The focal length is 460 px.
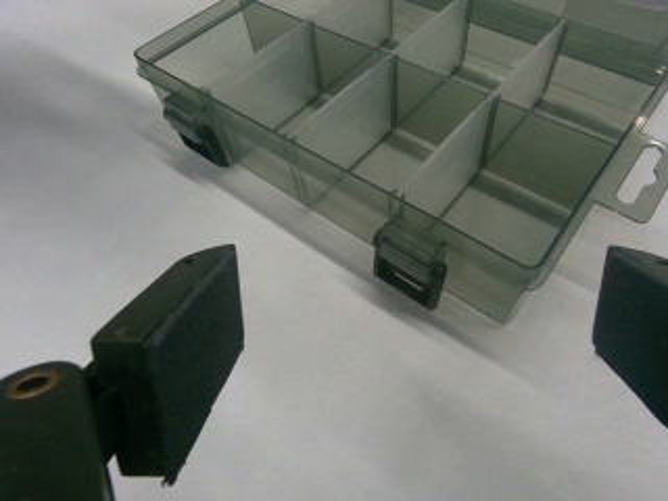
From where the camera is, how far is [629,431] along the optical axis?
13.6cm

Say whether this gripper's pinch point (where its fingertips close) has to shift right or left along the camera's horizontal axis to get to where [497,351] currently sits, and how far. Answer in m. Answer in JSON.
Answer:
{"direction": "right", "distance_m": 0.039}

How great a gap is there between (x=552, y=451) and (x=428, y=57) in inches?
6.90

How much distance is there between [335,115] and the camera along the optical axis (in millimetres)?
178

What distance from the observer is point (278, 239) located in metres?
0.193

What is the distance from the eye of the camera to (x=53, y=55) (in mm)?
293

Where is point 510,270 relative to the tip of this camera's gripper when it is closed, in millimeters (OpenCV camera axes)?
(33, -1, 18)

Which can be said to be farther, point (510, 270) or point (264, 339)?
point (264, 339)

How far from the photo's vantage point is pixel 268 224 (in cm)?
19.9

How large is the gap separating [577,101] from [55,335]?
0.827 feet

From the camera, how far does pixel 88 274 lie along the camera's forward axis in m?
0.195

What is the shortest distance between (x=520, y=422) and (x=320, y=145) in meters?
0.124

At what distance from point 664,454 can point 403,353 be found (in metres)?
0.087

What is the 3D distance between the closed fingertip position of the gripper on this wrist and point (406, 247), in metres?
0.036

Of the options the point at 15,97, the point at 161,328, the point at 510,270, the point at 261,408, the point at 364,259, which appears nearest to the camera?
the point at 161,328

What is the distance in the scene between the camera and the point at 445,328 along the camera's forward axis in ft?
0.533

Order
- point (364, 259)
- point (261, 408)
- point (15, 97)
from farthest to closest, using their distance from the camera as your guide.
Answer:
point (15, 97)
point (364, 259)
point (261, 408)

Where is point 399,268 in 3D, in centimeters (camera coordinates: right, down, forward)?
(2.3, 0.6, 15.5)

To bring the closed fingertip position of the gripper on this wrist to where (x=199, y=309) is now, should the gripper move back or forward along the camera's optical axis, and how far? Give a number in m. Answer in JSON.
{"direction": "back", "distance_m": 0.031}

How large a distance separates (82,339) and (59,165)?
10.3cm

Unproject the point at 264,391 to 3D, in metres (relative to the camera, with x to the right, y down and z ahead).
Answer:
(-0.023, 0.048, 0.157)

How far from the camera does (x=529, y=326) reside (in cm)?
15.9

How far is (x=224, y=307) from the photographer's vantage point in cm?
9.1

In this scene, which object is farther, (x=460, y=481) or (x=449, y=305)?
(x=449, y=305)

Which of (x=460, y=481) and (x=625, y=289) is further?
(x=460, y=481)

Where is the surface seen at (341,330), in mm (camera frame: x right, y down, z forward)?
(3, 29, 167)

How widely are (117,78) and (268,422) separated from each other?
22.3 centimetres
